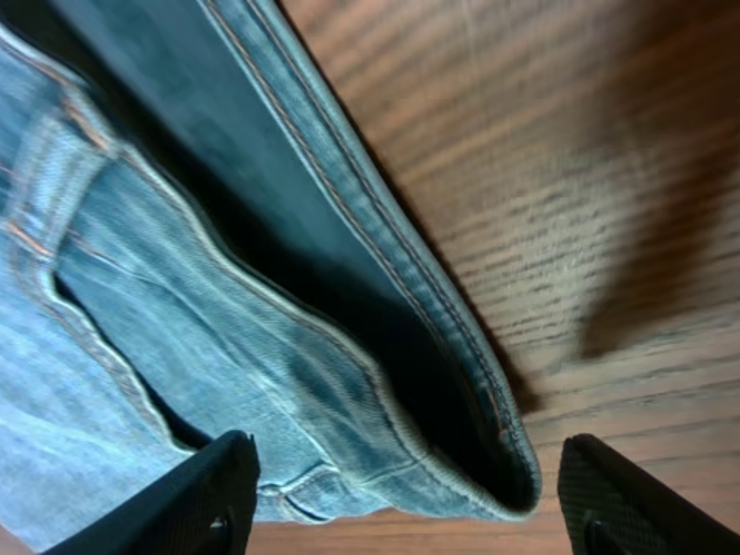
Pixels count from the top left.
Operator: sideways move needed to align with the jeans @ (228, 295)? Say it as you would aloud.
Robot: Four centimetres to the left.
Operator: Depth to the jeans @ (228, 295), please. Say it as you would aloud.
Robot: Eleven centimetres.
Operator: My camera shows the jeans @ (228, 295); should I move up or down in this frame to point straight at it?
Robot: Up.
